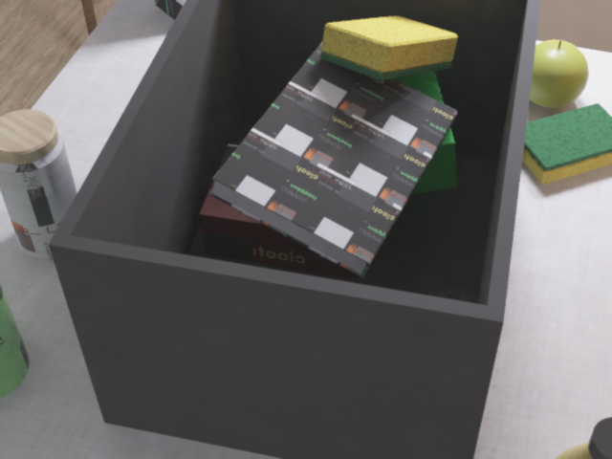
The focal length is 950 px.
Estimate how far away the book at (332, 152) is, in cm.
75.5
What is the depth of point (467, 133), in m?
0.986
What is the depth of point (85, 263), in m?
0.639
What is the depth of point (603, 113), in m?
1.017
